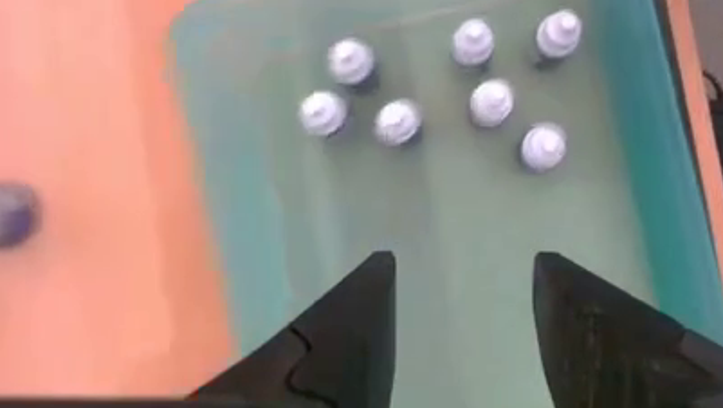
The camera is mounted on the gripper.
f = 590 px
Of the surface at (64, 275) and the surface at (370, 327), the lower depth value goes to the surface at (370, 327).
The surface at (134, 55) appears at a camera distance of 0.307 metres.
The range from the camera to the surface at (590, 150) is 0.272 metres.
